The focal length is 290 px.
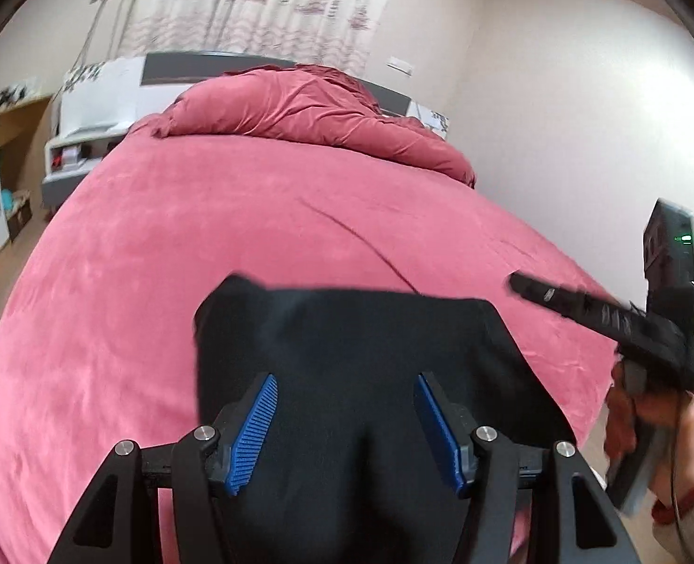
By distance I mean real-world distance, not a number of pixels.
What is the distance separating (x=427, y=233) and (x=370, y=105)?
1.562 metres

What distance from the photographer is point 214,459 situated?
0.201ft

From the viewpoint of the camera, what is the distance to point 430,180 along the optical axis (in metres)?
1.128

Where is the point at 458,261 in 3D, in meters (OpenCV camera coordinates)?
(0.213, -0.040, 0.527)

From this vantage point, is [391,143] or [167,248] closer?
[167,248]

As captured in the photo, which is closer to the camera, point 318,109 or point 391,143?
point 318,109

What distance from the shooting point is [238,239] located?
0.378 meters

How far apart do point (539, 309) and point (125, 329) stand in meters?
0.667

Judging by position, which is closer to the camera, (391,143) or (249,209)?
(249,209)

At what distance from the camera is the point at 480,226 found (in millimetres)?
802

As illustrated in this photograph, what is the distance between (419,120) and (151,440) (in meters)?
2.235

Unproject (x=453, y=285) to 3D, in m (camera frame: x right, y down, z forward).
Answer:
(0.173, 0.004, 0.448)

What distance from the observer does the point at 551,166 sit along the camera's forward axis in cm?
150.2

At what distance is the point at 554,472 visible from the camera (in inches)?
1.94

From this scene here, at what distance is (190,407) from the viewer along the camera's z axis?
186mm

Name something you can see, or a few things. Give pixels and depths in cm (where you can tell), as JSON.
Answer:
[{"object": "black pants", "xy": [350, 369]}, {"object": "pink bed", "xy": [162, 251], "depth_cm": 31.5}]

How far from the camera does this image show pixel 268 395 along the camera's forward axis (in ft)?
0.337

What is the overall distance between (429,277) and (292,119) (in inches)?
35.50
